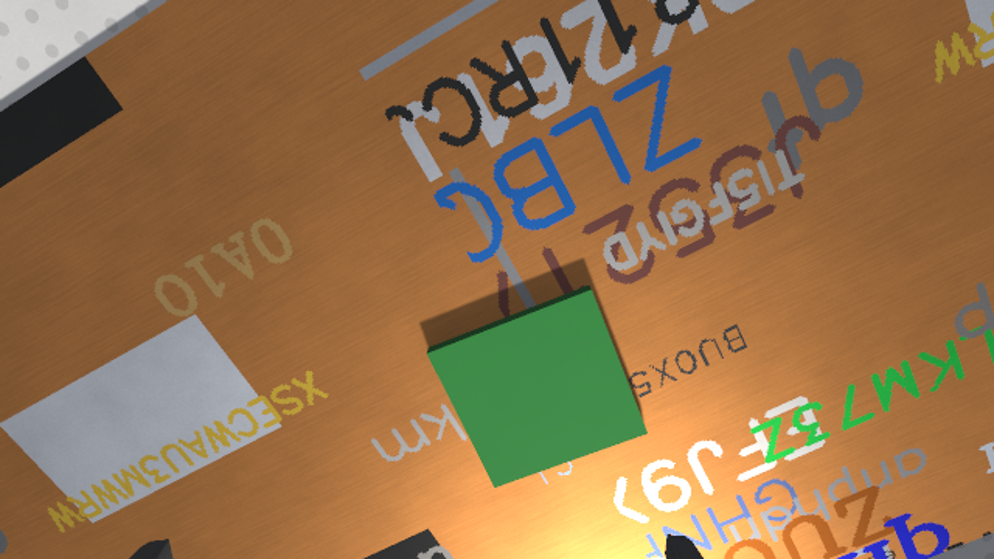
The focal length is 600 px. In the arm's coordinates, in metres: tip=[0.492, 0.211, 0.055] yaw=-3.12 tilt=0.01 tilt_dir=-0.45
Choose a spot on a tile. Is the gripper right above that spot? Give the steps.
Tile: at (539, 387)
Spot straight below the gripper: (458, 292)
Gap right in the image: about 0.027 m
Gap up in the image: about -0.034 m
Image right, in the arm's axes = (cos(yaw), sin(yaw)) = (cos(-3.12), sin(-3.12)) = (-1.000, -0.022)
Image up, in the arm's axes = (-sin(yaw), cos(yaw)) = (0.022, -1.000)
Move = gap right * image right + gap up * image up = 0.027 * (-1.000, -0.022) + (-0.034) * (0.022, -1.000) = (-0.028, 0.033) m
New position = tip + move = (0.492, 0.211) + (-0.028, 0.033) = (0.464, 0.244) m
Length of the move = sqrt((-0.028)^2 + 0.033^2) = 0.043 m
Lined up (within 0.02 m)? 0.043 >= 0.02, so no
